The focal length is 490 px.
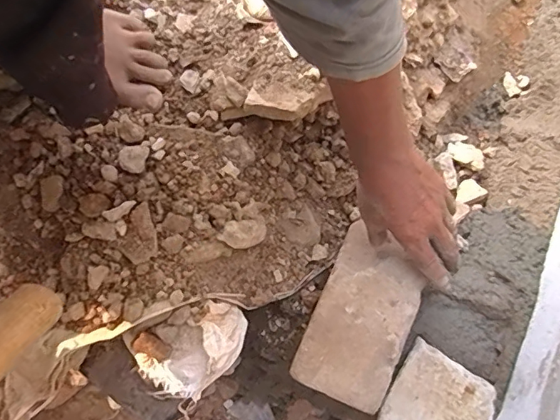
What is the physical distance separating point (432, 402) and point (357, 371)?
0.104m

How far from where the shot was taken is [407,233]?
0.450 m

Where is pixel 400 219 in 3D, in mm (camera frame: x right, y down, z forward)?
(112, 9, 447)

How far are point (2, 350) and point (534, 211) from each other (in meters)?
0.574

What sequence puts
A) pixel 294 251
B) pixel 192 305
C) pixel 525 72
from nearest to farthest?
pixel 192 305 < pixel 294 251 < pixel 525 72

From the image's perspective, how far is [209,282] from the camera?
51.2 cm

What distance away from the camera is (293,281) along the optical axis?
56.3 cm

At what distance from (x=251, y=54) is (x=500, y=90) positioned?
0.403 metres

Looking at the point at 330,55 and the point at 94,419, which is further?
the point at 94,419

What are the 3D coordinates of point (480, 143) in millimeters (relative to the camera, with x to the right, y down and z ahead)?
(277, -91, 650)

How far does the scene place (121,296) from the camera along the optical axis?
0.483 m

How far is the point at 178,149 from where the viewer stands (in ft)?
1.651

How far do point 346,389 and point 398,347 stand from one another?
0.068 m

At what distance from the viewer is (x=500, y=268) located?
0.562m

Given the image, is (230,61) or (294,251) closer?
(230,61)

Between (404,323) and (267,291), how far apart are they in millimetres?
150

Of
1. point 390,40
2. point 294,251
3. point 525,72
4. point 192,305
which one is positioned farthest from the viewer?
point 525,72

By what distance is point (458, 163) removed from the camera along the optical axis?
2.035 ft

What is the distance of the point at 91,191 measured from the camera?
486 mm

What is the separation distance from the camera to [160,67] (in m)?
0.520

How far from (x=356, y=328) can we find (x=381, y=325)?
1.03 inches

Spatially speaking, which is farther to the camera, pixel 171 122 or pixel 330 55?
pixel 171 122

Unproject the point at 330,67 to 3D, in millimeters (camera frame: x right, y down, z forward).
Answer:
(39, -109, 368)
